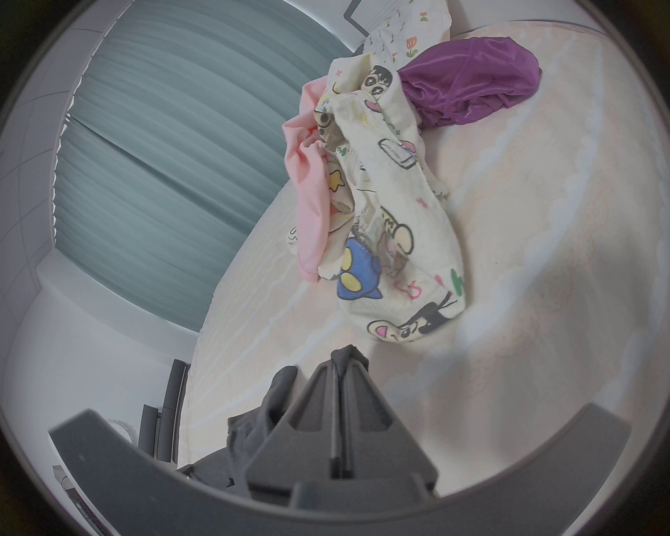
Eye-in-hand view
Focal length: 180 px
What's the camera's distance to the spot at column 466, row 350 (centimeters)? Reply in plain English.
The camera is separated from the spot at column 466, row 350 by 7.6 cm.

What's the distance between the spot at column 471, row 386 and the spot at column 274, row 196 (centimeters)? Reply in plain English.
Between the spot at column 471, row 386 and the spot at column 274, row 196, the distance is 153.9 cm.

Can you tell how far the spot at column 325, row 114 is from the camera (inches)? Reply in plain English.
The spot at column 325, row 114 appears at a camera distance of 5.1 in.

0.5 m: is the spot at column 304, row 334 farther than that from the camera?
No.

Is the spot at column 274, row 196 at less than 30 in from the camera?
No.

